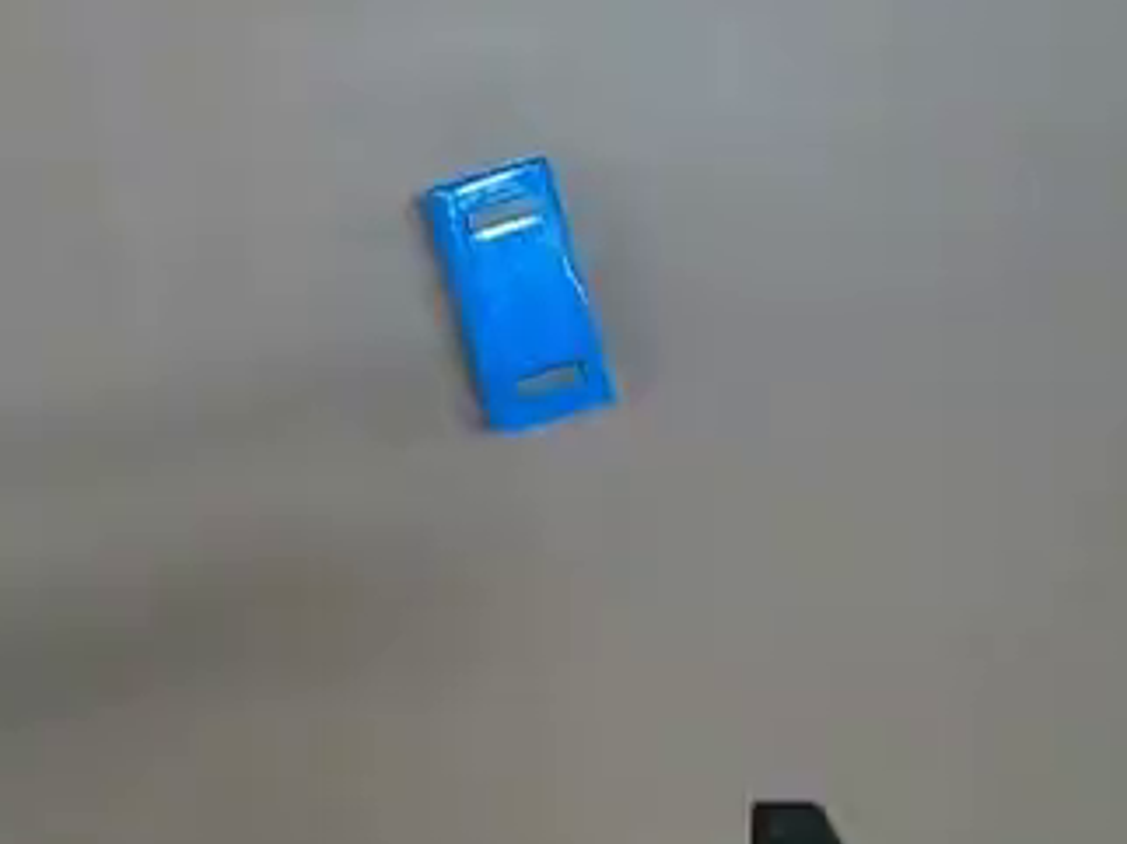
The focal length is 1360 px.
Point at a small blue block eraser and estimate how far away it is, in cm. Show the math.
Position in the image: (498, 218)
Edges: (482, 174), (556, 418)
Span in the image = √((556 − 482)² + (418 − 174)²) = 255 px
Actual span ≈ 10.6 cm
Depth = focal length × actual span / span in the image = 1360 × 10.6 / 255 = 56.5 cm
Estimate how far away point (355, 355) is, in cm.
59.7
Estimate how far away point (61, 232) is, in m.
0.590
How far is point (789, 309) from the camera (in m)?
0.596
